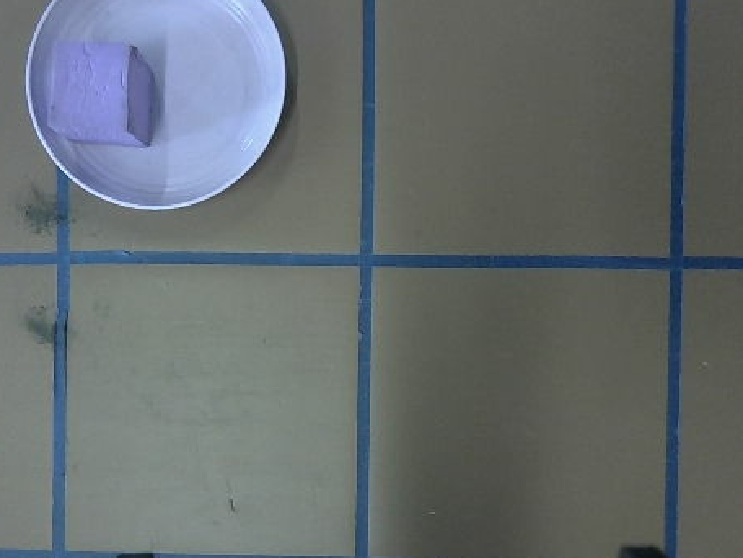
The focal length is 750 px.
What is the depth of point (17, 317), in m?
0.600
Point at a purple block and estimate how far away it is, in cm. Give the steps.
Location: (101, 79)
Opposite edges: (51, 92), (151, 95)
Apparent size = sqrt((151 - 51)**2 + (95 - 92)**2) = 100 px
Real size ~ 7.2 cm
Depth = focal length * real size / apparent size = 750 * 7.2 / 100 = 54.0 cm
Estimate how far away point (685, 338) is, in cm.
58.5
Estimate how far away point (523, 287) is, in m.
0.589
